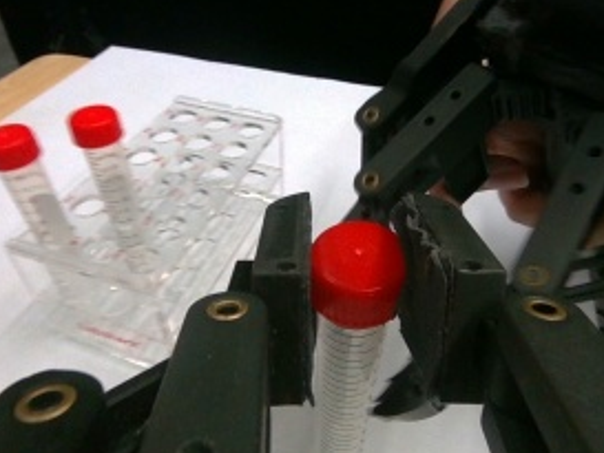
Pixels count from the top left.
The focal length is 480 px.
Relative to the camera, the red cap located at 357,275 sits at a depth of 8.4 cm.
The distance from the camera to the spot at 78,235 is 23.2 cm.
Between the spot at 523,98 and the spot at 253,155, the one lying at greater depth is the spot at 253,155.
The spot at 87,299 sits 24.6 cm from the camera.
Between the spot at 443,367 and the spot at 507,54, the object deeper in the scene is the spot at 507,54.
Relative to the camera, the spot at 463,279 sits at a depth of 7.2 cm.
